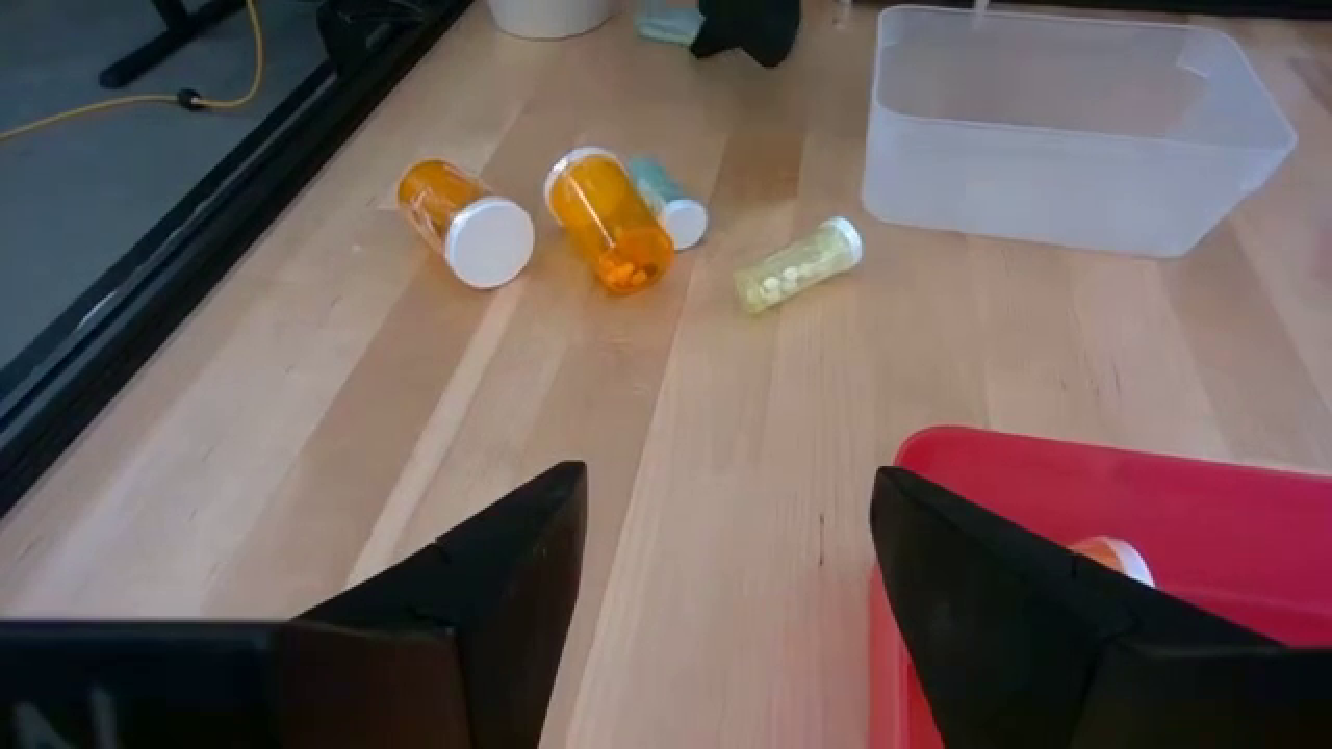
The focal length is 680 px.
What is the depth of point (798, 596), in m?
0.24
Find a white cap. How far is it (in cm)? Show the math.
Pixel: (488, 240)
Edge pixels: (456, 275), (521, 210)
Size in pixels = √((521 - 456)² + (275 - 210)²) = 92 px
Physical size ≈ 4.4 cm
Distance = focal length · physical size / size in pixels = 680 · 4.4 / 92 = 32.5 cm
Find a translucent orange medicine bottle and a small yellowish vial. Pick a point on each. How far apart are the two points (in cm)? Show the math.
Translucent orange medicine bottle: pixel (594, 200), depth ≈ 33.2 cm
Small yellowish vial: pixel (821, 256), depth ≈ 33.3 cm
Gap across the image ≈ 11.5 cm
Depth gap = 33.3 - 33.2 = 0.1 cm
Total distance = √(gap across the image² + depth gap²) = √(11.5² + 0.1²) = 11.5 cm
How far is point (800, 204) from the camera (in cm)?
38.5
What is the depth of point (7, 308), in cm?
143.2
